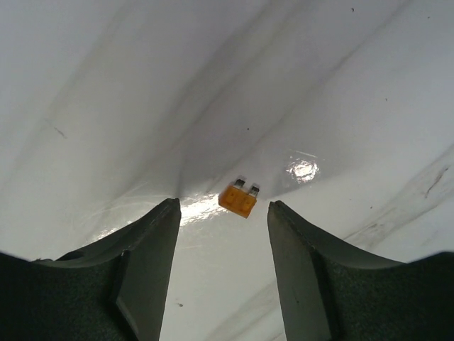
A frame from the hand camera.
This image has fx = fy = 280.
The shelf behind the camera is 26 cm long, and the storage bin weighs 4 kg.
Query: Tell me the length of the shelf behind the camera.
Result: The shelf behind the camera is 26 cm long.
Query: side-to-side offset of the orange fuse seen at (238, 197) from fingertips
(Unit: centimetres)
Result: From here, 1.1 cm to the right.
Query: How far ahead of the fingertips is the orange fuse seen at (238, 197), measured along the gripper's pointing direction (centimetres)?
Result: That'd be 0.8 cm.
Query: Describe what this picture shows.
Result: A small orange object with two grey prongs lies on a glossy, pale, marble-patterned surface, with two dark gripper fingers reaching in from the bottom of the view.
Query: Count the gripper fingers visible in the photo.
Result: There are two gripper fingers.
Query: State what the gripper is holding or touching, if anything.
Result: The gripper does not appear to be holding anything.
